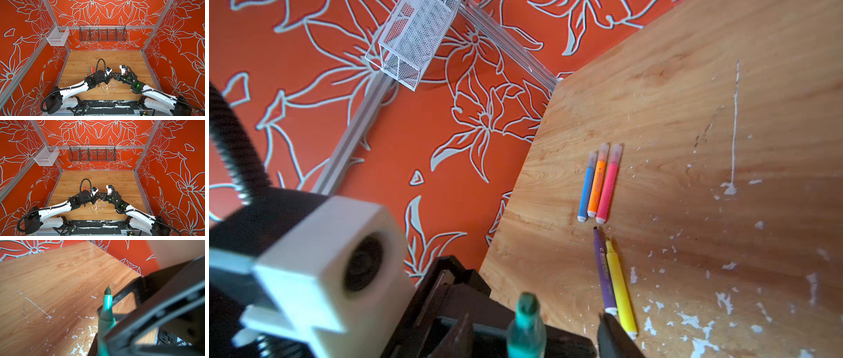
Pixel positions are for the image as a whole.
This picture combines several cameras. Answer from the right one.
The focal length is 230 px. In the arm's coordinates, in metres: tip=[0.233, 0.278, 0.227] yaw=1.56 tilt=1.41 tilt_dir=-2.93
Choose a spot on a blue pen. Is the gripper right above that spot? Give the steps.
Blue pen: at (586, 186)
Going straight down, the gripper lands at: (533, 326)
Offset right in the picture: about -0.087 m (as if seen from straight overhead; perspective puts the point's pixel right of the landing spot)
Offset up in the picture: about 0.286 m
Picture right, in the arm's axes = (cos(yaw), sin(yaw)) = (cos(1.56), sin(1.56)) = (0.011, 1.000)
Picture up, in the arm's axes = (-sin(yaw), cos(yaw)) = (-1.000, 0.011)
Move = offset right * picture right + offset up * picture up = -0.087 * (0.011, 1.000) + 0.286 * (-1.000, 0.011) = (-0.287, -0.084) m
Goal = tip + move = (0.233, 0.278) + (-0.287, -0.084) = (-0.054, 0.194) m
Distance to move = sqrt((-0.287)^2 + (-0.084)^2) = 0.299 m
Lined up (within 0.02 m)? 0.299 >= 0.02, so no
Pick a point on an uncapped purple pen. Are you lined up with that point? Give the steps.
Uncapped purple pen: at (602, 272)
Going straight down, the gripper lands at: (533, 326)
Offset right in the picture: about -0.098 m (as if seen from straight overhead; perspective puts the point's pixel right of the landing spot)
Offset up in the picture: about 0.132 m
Picture right, in the arm's axes = (cos(yaw), sin(yaw)) = (cos(1.56), sin(1.56)) = (0.011, 1.000)
Picture up, in the arm's axes = (-sin(yaw), cos(yaw)) = (-1.000, 0.011)
Move = offset right * picture right + offset up * picture up = -0.098 * (0.011, 1.000) + 0.132 * (-1.000, 0.011) = (-0.133, -0.097) m
Goal = tip + move = (0.233, 0.278) + (-0.133, -0.097) = (0.100, 0.181) m
Distance to move = sqrt((-0.133)^2 + (-0.097)^2) = 0.165 m
Lined up (within 0.02 m)? 0.165 >= 0.02, so no
